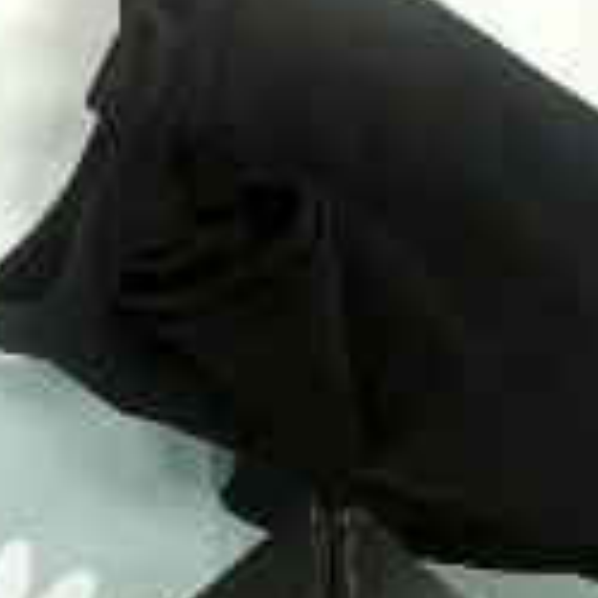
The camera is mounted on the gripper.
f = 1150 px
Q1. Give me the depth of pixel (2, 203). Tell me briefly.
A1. The camera is 34.4 cm from pixel (2, 203).

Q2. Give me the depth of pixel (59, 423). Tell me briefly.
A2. The camera is 34.2 cm from pixel (59, 423).

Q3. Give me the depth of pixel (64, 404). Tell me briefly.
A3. The camera is 34.4 cm from pixel (64, 404).

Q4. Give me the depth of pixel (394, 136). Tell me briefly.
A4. The camera is 38.1 cm from pixel (394, 136).

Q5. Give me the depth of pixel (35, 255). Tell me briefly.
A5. The camera is 34.5 cm from pixel (35, 255).

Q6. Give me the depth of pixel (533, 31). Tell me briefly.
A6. The camera is 45.0 cm from pixel (533, 31).

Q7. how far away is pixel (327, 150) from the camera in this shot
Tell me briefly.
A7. Pixel (327, 150) sits about 37.3 cm away.

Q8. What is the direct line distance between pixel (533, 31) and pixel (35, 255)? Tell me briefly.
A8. Straight line: 21.9 cm.

